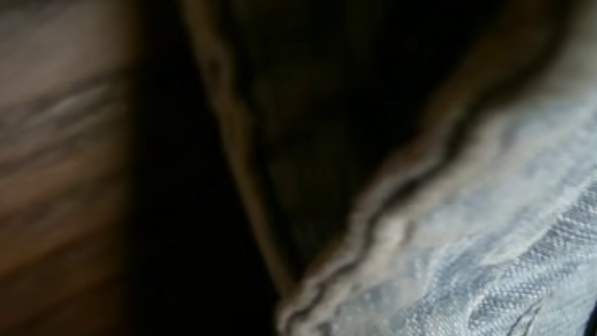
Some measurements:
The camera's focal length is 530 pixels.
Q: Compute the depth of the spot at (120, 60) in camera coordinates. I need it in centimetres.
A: 5.6 cm.
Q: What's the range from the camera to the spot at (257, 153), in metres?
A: 0.068 m.
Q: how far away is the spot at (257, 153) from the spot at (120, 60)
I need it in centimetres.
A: 1.9 cm.
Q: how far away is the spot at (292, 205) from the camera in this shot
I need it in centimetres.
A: 7.3 cm.
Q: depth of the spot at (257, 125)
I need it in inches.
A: 2.6 in.
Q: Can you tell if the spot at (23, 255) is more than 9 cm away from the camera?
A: No.
